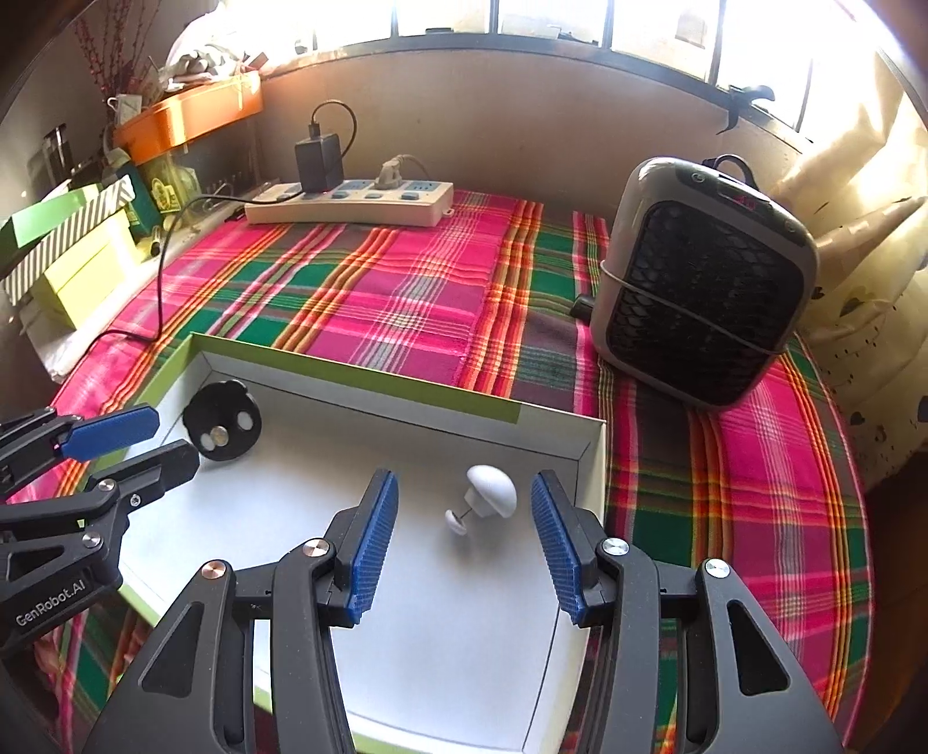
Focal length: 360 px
Output the position of the power strip relative to the camera: x, y, z in centimetres, axes x forward, y left, z up. -> (31.4, 4.3, 18.2)
Please provide the camera-relative position of the black disc as an (x, y, z) triple in centimetres, using the convention x forward, y left, z up. -> (15.3, 12.3, -1.4)
